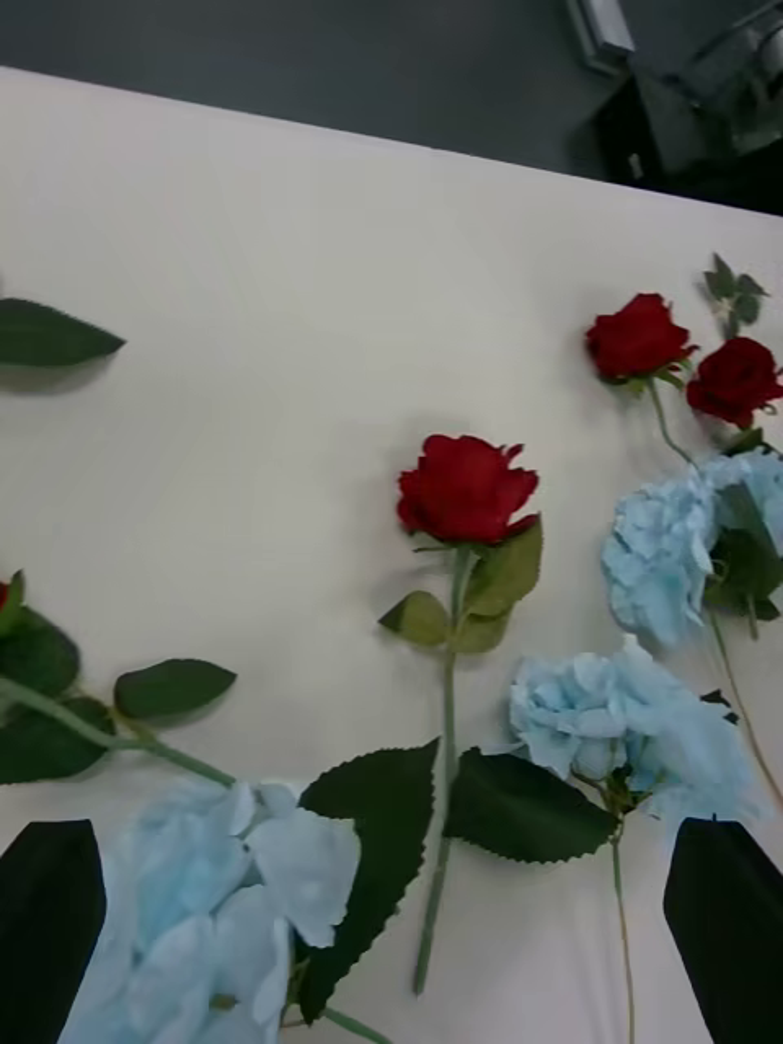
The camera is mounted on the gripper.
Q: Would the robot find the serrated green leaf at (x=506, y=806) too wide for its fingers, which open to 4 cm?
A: yes
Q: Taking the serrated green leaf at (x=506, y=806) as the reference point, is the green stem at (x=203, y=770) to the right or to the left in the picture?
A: left
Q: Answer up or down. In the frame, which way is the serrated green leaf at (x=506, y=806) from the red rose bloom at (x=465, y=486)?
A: down
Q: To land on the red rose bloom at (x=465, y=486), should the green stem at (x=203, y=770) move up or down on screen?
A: up
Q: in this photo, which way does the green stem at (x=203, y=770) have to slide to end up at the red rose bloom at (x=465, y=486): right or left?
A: right
